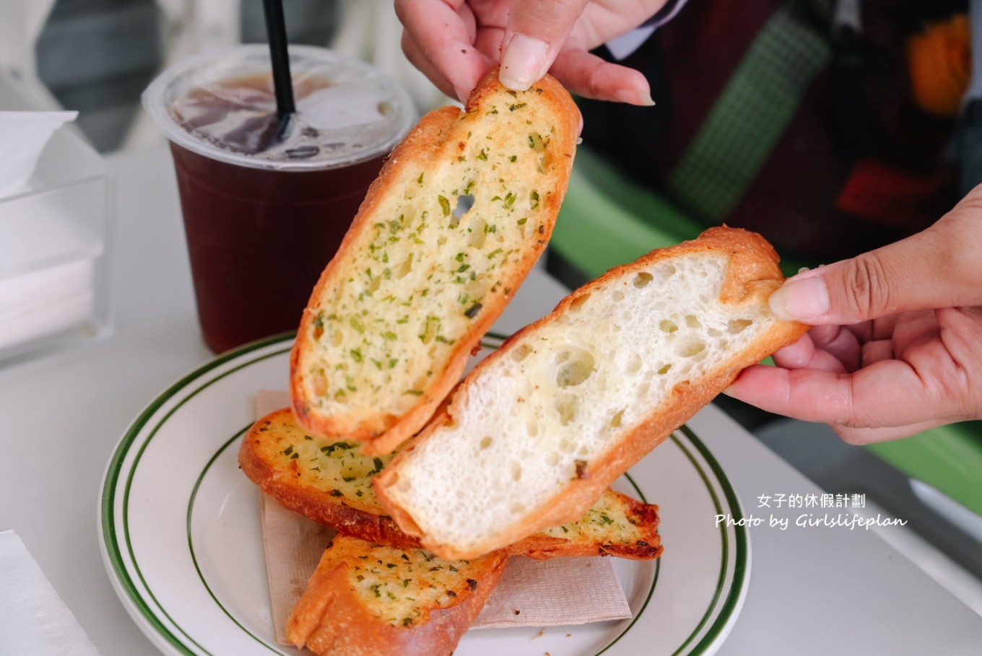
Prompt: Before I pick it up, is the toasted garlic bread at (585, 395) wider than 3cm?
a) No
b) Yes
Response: b

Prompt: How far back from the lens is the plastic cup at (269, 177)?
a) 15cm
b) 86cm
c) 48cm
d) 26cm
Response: c

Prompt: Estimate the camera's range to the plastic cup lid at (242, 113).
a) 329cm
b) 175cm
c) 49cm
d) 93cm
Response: c

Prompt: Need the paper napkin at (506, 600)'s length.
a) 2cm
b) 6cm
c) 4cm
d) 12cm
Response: d

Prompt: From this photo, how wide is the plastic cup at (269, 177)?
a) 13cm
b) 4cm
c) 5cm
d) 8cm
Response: d

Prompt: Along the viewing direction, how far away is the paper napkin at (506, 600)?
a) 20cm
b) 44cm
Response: b

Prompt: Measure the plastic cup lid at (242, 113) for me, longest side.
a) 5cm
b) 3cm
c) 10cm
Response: c

